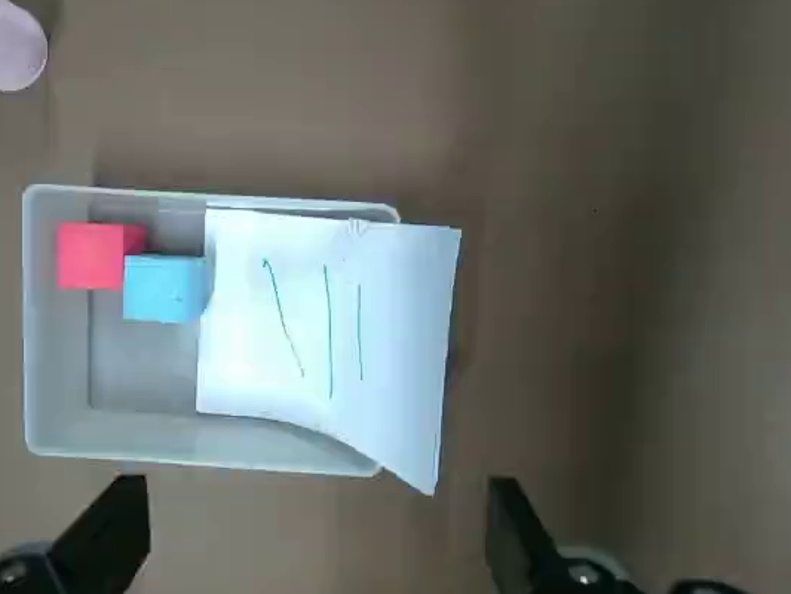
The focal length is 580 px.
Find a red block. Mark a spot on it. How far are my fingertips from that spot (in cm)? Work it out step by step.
Where the fingertips would meet: at (320, 486), depth ≈ 15.6 cm
Red block: at (92, 247), depth ≈ 53.4 cm
Ahead = object depth − fingertip depth = 53.4 − 15.6 = 37.8 cm
Right of the fingertips ≈ -23.2 cm
Down from the fingertips ≈ -9.9 cm
Total distance = √(ahead² + right² + down²) = √(37.8² + (-23.2)² + (-9.9)²) = 45.4 cm
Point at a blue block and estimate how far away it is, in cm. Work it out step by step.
Location: (165, 287)
Opposite edges: (125, 289), (208, 289)
Size in the image = 208 − 125 = 83 px
Real size ≈ 8.0 cm
Distance = focal length × real size / size in the image = 580 × 8.0 / 83 = 55.9 cm
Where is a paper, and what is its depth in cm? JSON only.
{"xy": [327, 317], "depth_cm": 59.9}
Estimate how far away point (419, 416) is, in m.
0.40
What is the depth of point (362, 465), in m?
0.52
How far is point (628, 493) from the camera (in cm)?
62.1
